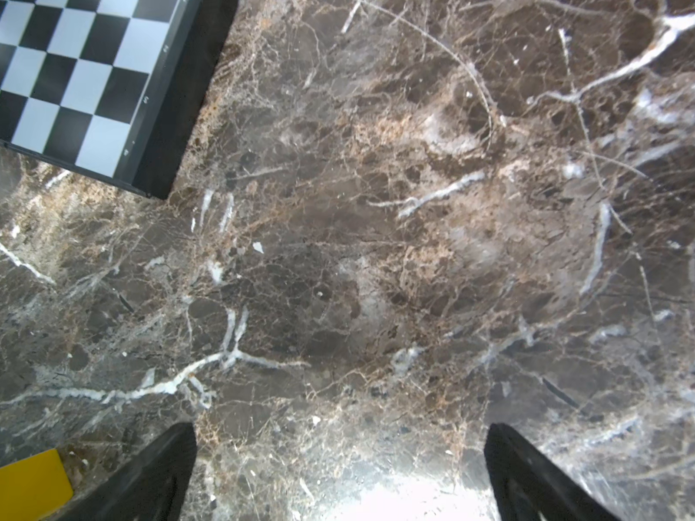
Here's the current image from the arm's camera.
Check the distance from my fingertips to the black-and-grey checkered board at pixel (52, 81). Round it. ~28 centimetres.
